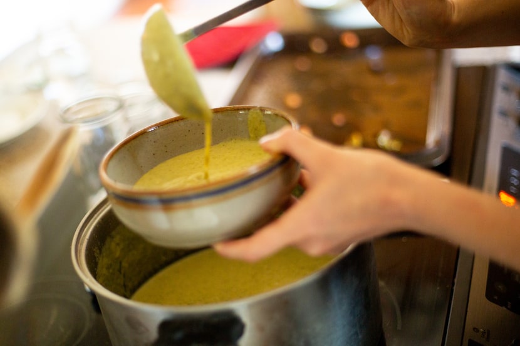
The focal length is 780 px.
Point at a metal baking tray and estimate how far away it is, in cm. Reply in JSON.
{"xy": [357, 90], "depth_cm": 110.2}
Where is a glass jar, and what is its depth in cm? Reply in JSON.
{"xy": [96, 137], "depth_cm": 86.8}
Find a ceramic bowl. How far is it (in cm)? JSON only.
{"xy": [197, 201], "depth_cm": 52.5}
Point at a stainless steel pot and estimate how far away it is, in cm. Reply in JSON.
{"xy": [227, 322], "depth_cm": 53.9}
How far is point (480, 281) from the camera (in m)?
0.678
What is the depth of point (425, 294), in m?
0.675
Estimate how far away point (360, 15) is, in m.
1.289
